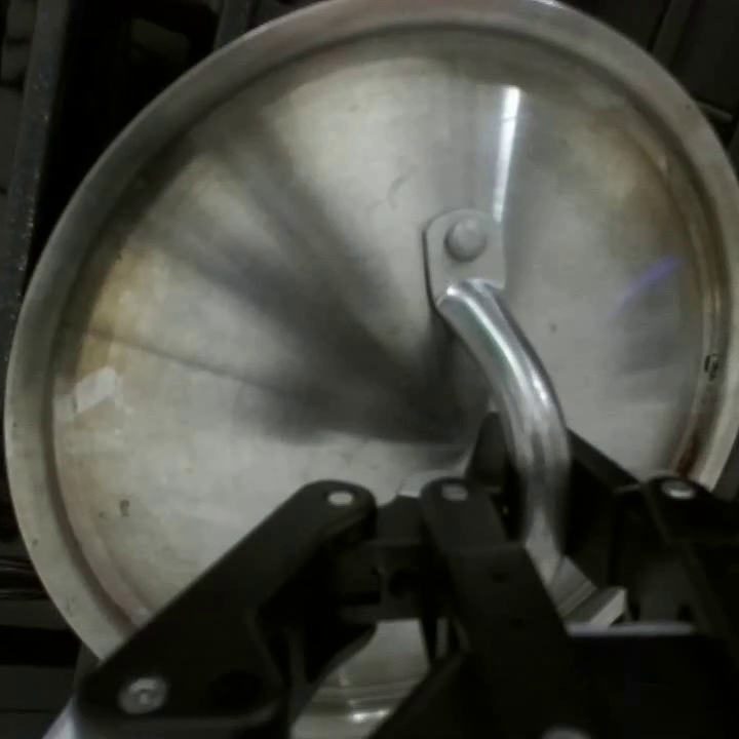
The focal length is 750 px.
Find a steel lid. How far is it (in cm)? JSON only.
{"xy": [212, 308], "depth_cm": 16.5}
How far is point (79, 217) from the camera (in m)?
0.152
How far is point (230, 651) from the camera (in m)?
0.090
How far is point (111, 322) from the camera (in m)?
0.165
